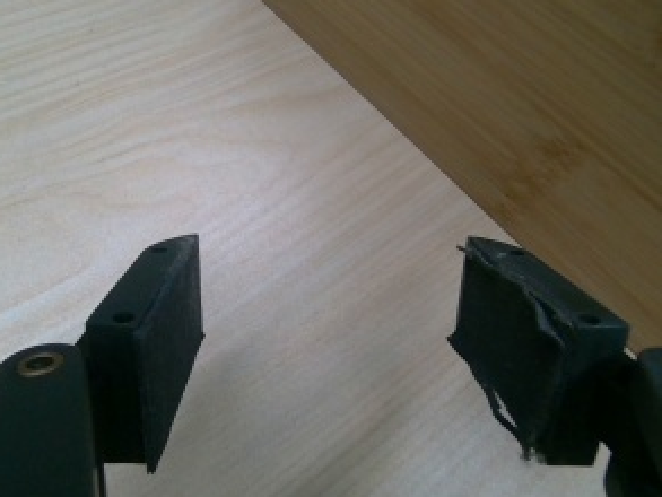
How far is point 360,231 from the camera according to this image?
0.466ft

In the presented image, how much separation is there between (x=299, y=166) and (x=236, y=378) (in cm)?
6.8

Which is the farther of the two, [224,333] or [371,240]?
[371,240]

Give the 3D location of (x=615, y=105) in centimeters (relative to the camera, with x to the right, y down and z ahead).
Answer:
(6.0, -3.0, 10.8)

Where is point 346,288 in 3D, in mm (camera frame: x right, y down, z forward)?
(4, 11, 132)

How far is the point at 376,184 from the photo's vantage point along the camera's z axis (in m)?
0.152

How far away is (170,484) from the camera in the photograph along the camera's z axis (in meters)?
0.101

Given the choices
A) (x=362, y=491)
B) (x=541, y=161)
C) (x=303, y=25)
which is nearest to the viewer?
(x=362, y=491)

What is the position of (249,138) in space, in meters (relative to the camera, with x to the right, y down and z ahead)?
(-0.026, -0.035, 0.153)

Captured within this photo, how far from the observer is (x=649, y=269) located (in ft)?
0.398

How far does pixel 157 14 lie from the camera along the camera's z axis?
0.176 metres

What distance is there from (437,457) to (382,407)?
1.6 centimetres

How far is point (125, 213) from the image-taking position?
0.132 metres

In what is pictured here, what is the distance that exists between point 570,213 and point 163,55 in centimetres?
13.7

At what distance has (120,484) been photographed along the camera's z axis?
99 millimetres

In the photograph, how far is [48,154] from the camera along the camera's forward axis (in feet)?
0.452

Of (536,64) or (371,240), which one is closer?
(536,64)

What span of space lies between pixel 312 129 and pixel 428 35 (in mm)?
44

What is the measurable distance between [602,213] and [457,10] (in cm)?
6.2

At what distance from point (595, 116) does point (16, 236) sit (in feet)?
0.474

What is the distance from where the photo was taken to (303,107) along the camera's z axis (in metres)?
0.164

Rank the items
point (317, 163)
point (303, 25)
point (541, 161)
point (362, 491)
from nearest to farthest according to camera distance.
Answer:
point (362, 491), point (541, 161), point (317, 163), point (303, 25)

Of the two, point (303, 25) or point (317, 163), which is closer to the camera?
point (317, 163)
